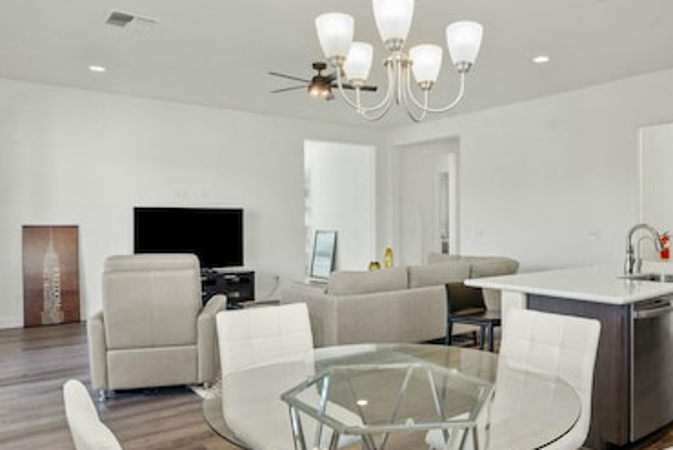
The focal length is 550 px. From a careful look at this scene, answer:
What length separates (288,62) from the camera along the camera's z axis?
18.6 feet

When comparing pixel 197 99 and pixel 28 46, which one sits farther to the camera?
pixel 197 99

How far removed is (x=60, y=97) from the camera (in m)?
6.97

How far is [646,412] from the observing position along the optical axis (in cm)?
280

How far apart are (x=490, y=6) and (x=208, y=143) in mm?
4867

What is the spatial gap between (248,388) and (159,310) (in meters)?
2.20

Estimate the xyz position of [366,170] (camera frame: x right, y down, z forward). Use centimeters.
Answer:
(56, -94, 957)

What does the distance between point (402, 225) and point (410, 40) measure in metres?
5.03

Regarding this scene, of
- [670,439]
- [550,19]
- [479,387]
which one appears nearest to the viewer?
[479,387]

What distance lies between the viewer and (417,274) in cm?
483

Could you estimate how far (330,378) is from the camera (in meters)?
2.16

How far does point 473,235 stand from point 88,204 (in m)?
5.12

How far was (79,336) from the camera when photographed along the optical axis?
6.20 m

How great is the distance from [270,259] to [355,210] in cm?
198

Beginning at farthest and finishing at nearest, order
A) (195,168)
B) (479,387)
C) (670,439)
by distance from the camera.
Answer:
(195,168) → (670,439) → (479,387)

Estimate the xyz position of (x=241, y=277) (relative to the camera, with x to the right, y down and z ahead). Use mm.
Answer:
(-1277, 732, 7736)

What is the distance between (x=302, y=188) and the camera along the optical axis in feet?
28.4

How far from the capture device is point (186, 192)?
25.4 feet

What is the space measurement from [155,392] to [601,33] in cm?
461

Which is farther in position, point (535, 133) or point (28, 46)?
point (535, 133)

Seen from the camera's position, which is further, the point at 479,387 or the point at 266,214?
the point at 266,214

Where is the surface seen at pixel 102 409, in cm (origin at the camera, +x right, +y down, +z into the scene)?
(-155, 124, 387)

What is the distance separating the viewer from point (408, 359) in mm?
2422
